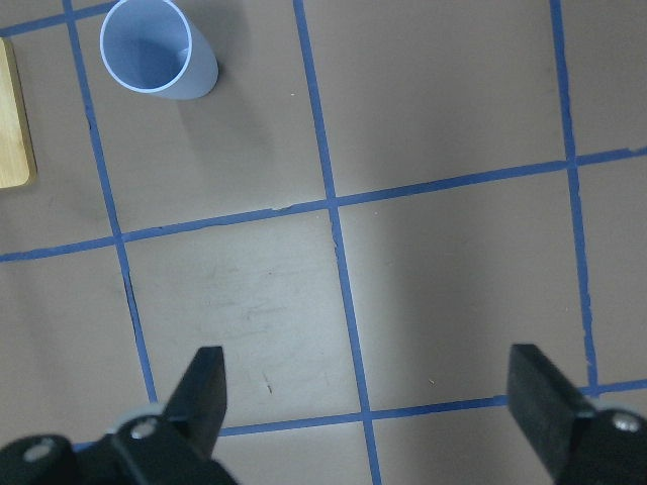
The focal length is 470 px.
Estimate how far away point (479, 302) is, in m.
0.493
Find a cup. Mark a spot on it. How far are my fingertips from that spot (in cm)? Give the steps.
Where the fingertips would meet: at (365, 355), depth ≈ 15.9 cm
Cup: at (156, 53), depth ≈ 46.4 cm
Forward = object depth − fingertip depth = 46.4 − 15.9 = 30.5 cm
Right of the fingertips ≈ -18.4 cm
Down from the fingertips ≈ -22.3 cm
Total distance = √(forward² + right² + down²) = √(30.5² + (-18.4)² + (-22.3)²) = 42.0 cm
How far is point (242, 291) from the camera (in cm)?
51.7
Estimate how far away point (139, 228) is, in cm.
51.8
